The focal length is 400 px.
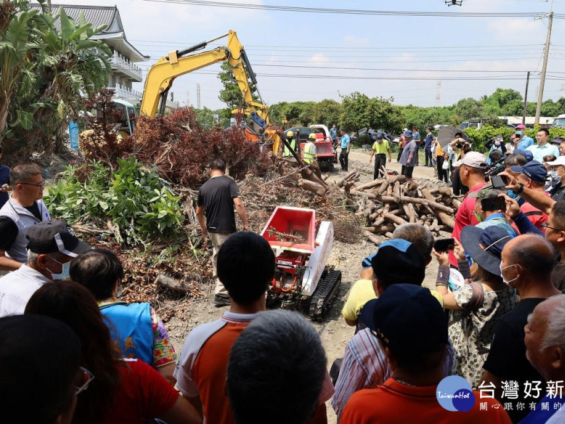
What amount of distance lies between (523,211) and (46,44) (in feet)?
46.0

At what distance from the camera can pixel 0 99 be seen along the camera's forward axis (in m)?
11.3

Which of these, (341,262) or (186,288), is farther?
(341,262)

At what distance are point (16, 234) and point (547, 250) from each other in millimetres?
3904

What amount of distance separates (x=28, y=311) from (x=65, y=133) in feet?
52.0

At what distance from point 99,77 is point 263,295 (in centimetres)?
1428

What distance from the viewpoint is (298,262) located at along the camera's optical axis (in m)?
4.84

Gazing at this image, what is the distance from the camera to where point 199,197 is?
516 centimetres

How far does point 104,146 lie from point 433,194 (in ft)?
24.0

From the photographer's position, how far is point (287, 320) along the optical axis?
1302 millimetres

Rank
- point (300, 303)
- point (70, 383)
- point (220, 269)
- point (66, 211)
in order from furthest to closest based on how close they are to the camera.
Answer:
1. point (66, 211)
2. point (300, 303)
3. point (220, 269)
4. point (70, 383)

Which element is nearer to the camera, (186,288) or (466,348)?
(466,348)

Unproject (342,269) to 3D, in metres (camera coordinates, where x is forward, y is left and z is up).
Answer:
(6.60, -1.00, -0.96)

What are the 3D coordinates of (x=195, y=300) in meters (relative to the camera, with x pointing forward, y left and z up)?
(5.35, 1.18, -1.20)

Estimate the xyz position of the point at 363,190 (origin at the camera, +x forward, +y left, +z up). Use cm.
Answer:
(980, -201, 53)

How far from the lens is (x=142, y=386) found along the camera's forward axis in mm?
1540

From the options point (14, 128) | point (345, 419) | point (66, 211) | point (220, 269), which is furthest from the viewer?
point (14, 128)

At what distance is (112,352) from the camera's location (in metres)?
1.49

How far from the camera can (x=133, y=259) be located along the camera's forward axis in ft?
18.1

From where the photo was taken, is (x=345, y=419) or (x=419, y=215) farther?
(x=419, y=215)

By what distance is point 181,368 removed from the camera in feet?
5.97

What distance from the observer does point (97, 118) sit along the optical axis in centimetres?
735

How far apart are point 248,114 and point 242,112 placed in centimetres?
29
